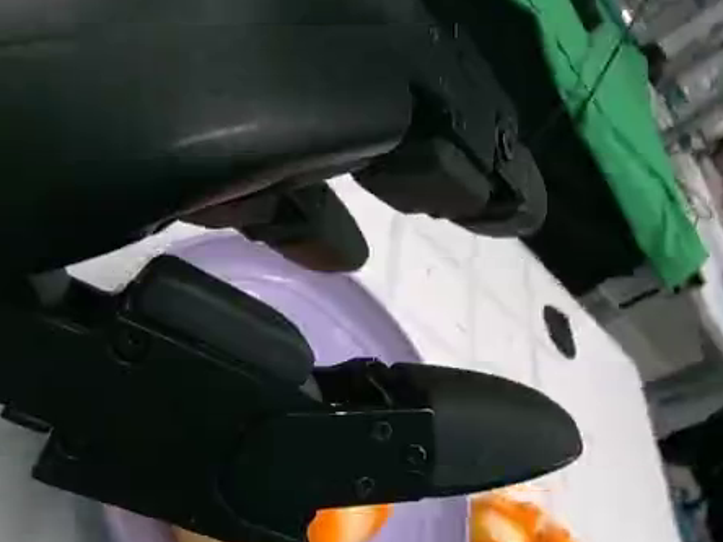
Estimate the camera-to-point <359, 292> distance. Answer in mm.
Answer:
about 335 millimeters
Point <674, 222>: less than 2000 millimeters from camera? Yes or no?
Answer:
yes
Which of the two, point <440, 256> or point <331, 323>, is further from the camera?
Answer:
point <440, 256>
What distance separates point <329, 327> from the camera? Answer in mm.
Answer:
about 331 millimeters
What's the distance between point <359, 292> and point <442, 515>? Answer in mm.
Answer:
about 122 millimeters
